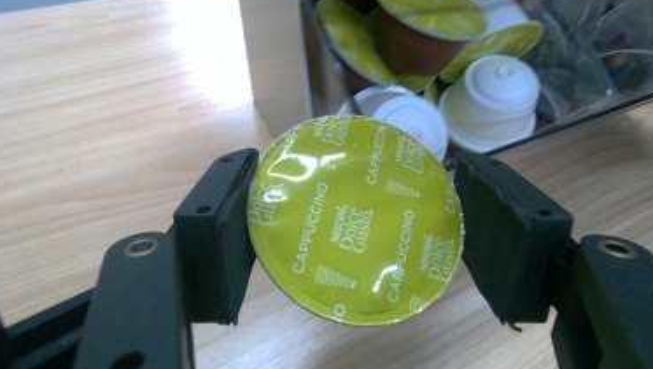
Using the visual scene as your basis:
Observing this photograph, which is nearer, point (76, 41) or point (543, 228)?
point (543, 228)

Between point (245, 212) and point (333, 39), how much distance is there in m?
0.110

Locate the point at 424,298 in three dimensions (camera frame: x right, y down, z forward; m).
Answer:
(0.021, 0.024, 0.079)

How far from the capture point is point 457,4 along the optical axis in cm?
17.3

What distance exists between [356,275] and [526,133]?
166 mm

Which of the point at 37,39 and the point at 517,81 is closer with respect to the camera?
the point at 517,81

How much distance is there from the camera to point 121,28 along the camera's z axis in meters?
0.352

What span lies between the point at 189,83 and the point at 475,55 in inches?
8.39

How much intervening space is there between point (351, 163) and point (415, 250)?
0.079 feet

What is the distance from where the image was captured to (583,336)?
2.52 inches

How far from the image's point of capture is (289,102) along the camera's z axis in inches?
7.83

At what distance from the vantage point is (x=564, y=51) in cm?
20.9

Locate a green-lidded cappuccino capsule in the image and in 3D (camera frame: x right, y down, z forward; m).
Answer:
(356, 219), at (0.006, 0.007, 0.081)

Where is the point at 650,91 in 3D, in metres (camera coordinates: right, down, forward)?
(0.179, -0.051, 0.205)

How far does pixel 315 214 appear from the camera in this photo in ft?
0.264

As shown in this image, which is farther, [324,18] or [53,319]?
[324,18]

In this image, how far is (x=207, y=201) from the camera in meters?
0.073

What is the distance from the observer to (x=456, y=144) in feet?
0.665
